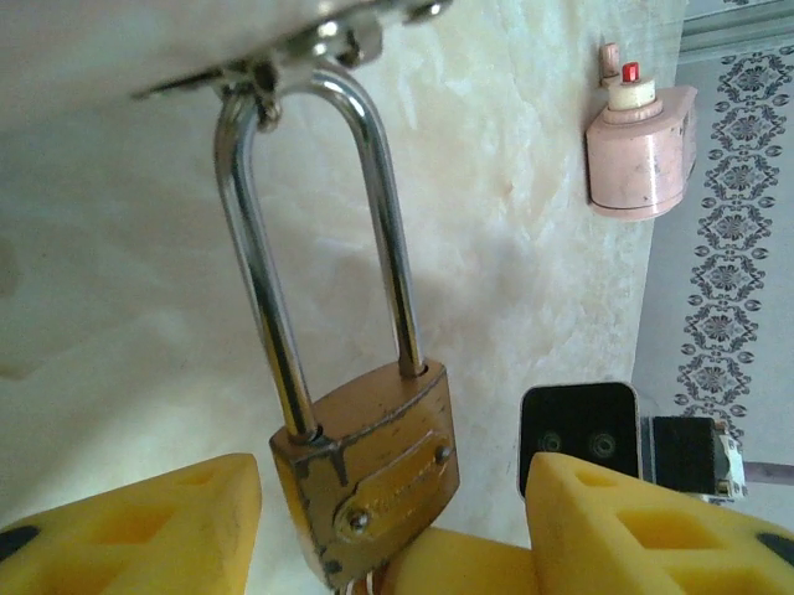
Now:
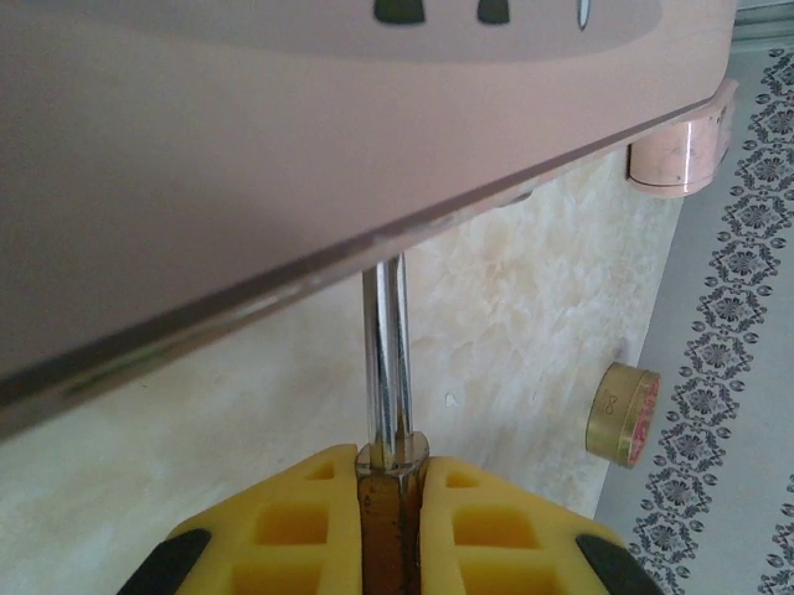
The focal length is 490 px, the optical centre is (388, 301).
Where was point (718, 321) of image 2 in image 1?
[708, 341]
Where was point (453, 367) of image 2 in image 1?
hidden
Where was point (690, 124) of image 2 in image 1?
[650, 138]
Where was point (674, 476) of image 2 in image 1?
hidden
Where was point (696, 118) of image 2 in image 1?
[656, 130]
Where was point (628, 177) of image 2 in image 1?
[590, 202]
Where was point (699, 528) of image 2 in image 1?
hidden
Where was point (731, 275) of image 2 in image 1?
[715, 291]
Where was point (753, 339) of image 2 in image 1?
[748, 357]
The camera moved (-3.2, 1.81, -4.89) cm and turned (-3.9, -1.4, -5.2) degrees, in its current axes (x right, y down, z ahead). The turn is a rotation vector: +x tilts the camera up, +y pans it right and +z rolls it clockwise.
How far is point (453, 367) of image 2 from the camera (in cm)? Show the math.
In image 1: hidden, so can't triangulate
Depth by eye ≈ 23.5 cm
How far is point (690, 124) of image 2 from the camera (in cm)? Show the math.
In image 1: (650, 138)
Lens distortion: small
With the camera's turn undone = (650, 138) rotated by (3.9, 1.4, 5.2) degrees = (688, 124)
Parallax in x = 688 - 690 = -2 px, too small to triangulate
Depth by eye ≈ 32.4 cm
